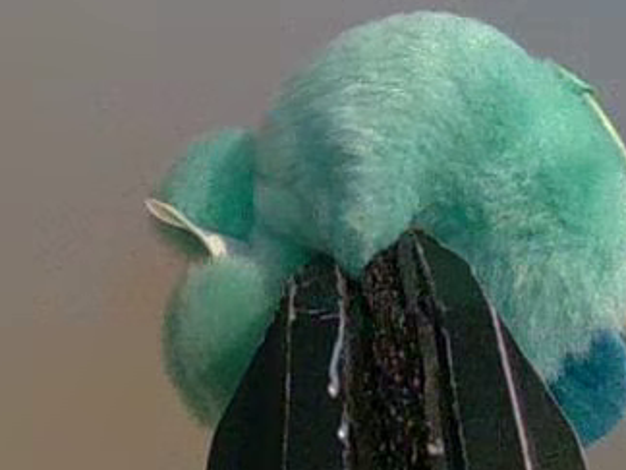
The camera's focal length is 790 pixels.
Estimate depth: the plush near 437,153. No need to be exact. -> About 4 inches.
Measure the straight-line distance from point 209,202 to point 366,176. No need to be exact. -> About 1 inch.
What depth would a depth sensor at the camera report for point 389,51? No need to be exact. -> About 4 inches.
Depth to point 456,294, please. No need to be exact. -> About 3 inches.
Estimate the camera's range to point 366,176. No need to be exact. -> About 4 inches.
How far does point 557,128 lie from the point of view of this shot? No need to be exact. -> About 5 inches.
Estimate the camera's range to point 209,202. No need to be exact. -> About 5 inches.
